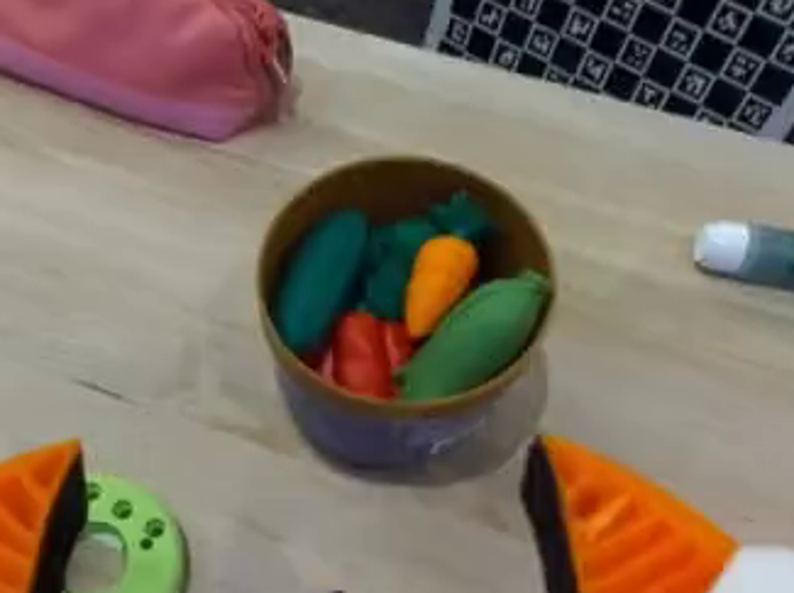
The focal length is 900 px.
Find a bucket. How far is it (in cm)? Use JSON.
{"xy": [367, 433], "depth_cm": 41.2}
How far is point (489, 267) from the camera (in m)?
0.460
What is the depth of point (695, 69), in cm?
140.4
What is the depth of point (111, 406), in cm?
49.4
